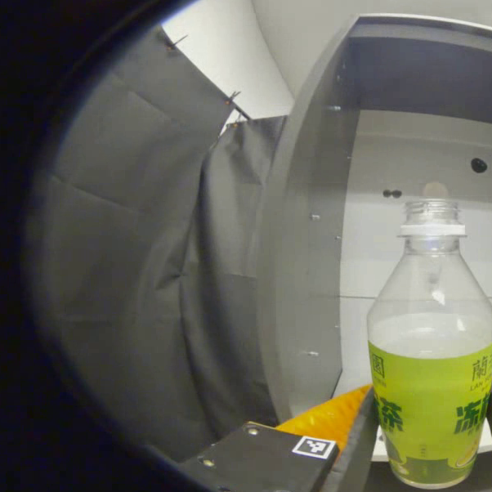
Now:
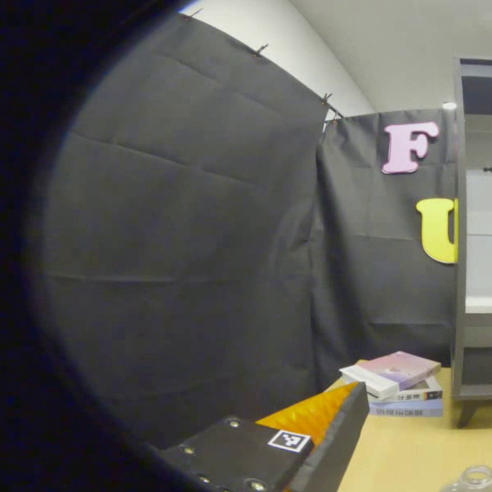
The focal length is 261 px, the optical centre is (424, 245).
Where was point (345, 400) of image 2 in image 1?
on the gripper
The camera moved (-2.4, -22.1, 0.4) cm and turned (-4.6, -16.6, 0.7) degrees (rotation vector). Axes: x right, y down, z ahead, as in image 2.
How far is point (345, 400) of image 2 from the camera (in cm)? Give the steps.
Same point in image 1: it moves with the camera, so can't triangulate
Depth ≈ 12.0 cm
